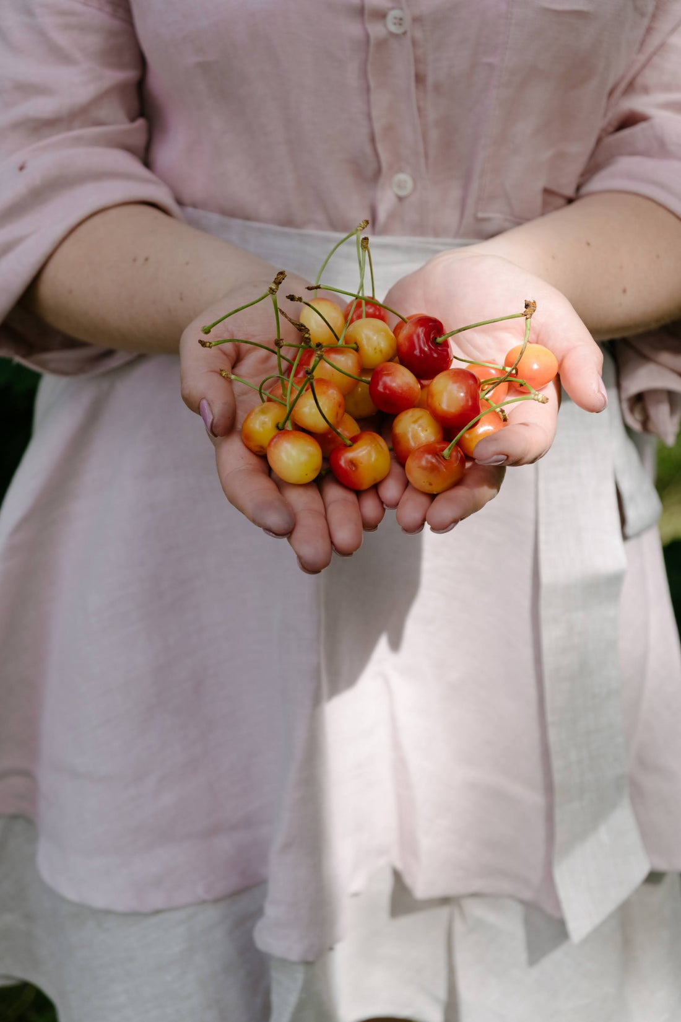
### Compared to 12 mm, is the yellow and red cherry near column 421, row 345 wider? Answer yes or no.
Yes

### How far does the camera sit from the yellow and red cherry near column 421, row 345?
46.7 cm

